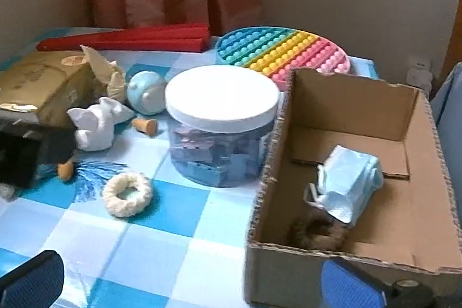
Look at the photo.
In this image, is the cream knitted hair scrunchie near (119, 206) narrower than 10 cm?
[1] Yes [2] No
[1]
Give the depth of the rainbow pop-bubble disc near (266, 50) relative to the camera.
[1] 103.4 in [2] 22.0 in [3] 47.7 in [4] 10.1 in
[2]
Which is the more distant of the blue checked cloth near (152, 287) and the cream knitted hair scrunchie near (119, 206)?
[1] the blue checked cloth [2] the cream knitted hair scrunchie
[2]
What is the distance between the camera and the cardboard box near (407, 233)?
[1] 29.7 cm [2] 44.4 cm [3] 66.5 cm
[1]
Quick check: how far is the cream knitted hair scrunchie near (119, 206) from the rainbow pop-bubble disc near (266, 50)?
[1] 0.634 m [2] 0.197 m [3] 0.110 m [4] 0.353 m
[4]
